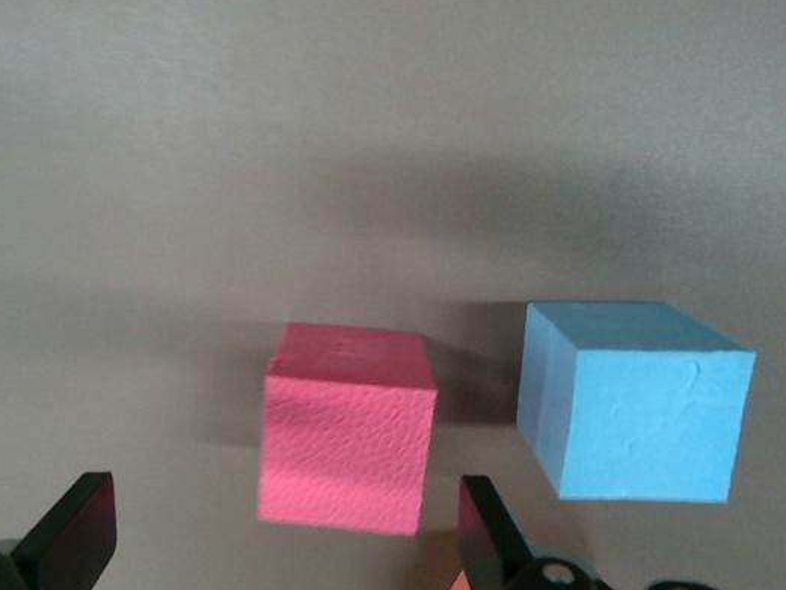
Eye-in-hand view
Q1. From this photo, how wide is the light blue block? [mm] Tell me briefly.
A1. Approximately 85 millimeters.

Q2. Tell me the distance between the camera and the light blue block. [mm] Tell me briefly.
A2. It's roughly 205 millimeters from the lens.

